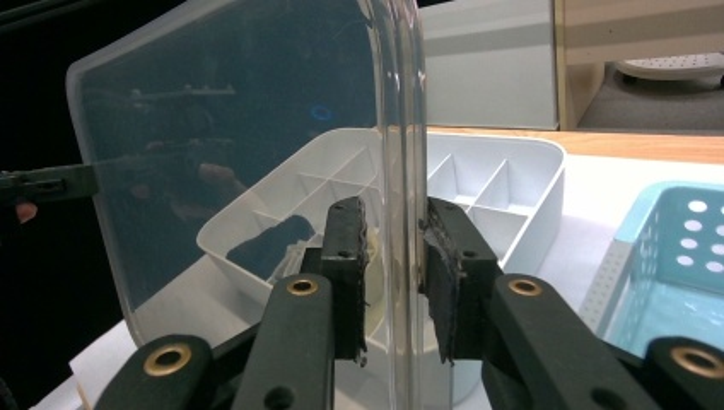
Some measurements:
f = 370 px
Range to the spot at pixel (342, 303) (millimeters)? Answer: 77 mm.
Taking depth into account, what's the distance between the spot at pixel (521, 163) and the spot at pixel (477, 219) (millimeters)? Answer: 78 mm.
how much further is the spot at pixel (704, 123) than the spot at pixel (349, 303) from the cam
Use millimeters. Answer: 1212 mm.
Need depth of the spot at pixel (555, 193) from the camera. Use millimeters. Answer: 290 mm.
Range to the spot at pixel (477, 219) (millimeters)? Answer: 324 mm.
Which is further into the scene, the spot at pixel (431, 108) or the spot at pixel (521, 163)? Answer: The spot at pixel (431, 108).
